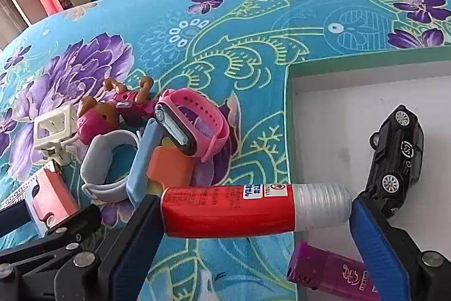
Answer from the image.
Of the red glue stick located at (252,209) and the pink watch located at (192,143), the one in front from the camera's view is the red glue stick.
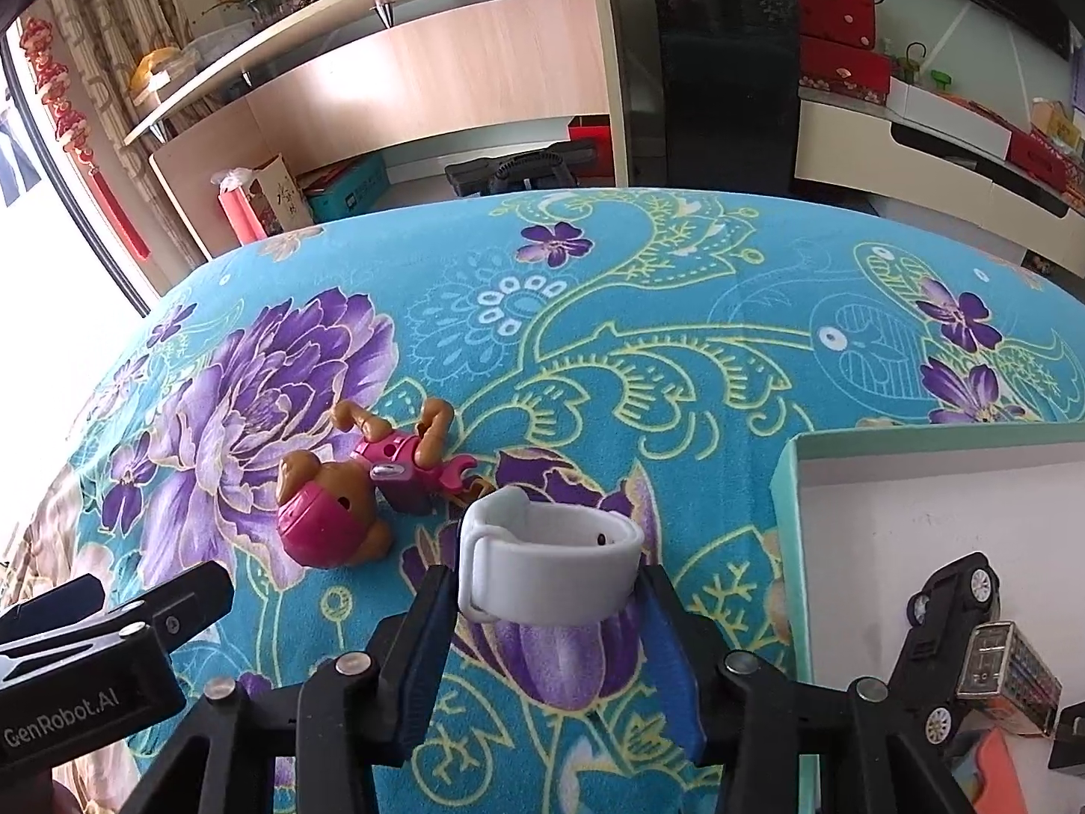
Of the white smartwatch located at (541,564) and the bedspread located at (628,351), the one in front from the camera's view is the white smartwatch.
